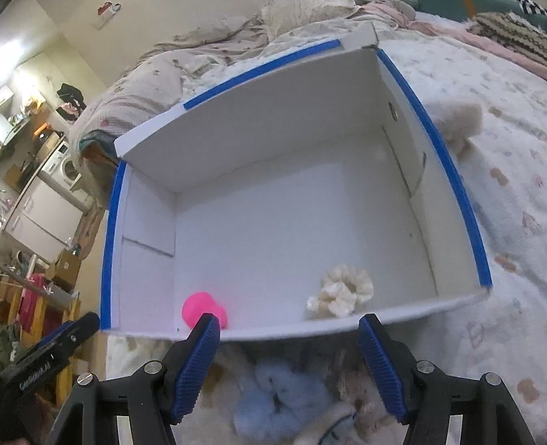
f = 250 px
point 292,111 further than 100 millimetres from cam Yes.
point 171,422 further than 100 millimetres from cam No.
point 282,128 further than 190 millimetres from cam Yes.
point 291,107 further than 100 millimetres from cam Yes.
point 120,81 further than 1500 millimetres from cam No.
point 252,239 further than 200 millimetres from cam Yes.
